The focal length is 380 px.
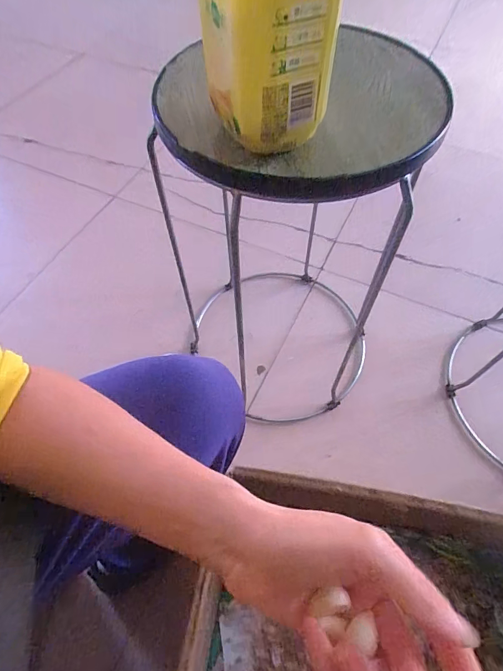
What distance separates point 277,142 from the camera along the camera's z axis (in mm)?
326

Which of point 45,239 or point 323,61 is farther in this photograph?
point 45,239

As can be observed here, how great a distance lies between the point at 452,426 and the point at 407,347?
17.8cm

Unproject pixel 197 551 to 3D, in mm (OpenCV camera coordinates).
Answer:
(-30, 119, 213)

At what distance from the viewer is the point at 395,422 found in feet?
2.435

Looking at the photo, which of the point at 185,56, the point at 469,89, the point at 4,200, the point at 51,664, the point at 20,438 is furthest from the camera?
the point at 4,200

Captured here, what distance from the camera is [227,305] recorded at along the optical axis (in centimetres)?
85.4

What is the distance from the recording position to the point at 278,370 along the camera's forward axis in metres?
0.798

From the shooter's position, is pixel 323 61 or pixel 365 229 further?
pixel 365 229

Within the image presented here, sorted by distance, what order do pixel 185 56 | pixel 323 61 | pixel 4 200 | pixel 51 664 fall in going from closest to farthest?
pixel 323 61 → pixel 185 56 → pixel 51 664 → pixel 4 200

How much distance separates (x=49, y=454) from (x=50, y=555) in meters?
0.098

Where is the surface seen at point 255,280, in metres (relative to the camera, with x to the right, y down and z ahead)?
(0.009, -0.132, 0.916)

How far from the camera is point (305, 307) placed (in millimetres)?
877

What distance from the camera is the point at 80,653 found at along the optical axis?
1.830 ft

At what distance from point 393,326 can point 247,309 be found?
12.70 inches

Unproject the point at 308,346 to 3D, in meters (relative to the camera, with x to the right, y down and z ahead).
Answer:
(0.122, 0.024, 0.827)

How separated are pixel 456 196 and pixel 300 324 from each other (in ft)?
1.918

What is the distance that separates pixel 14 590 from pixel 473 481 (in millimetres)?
693

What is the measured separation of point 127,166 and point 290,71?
102.6cm

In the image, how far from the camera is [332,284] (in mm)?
906

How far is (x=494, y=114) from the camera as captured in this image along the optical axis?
0.880m

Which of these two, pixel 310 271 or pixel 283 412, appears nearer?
pixel 283 412

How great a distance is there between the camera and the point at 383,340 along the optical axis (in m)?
0.823
